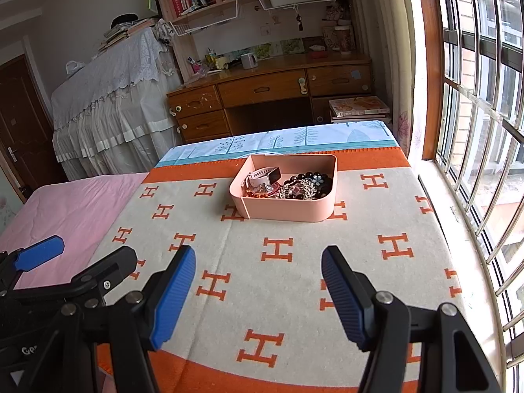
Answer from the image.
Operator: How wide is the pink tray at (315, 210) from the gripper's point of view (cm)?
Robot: Roughly 18.6 cm.
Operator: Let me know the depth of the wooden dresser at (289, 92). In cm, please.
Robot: Roughly 118.6 cm.
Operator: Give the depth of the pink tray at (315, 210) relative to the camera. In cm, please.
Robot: Roughly 35.6 cm.
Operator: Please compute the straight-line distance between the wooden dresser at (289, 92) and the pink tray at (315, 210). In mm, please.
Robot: Roughly 988 mm.
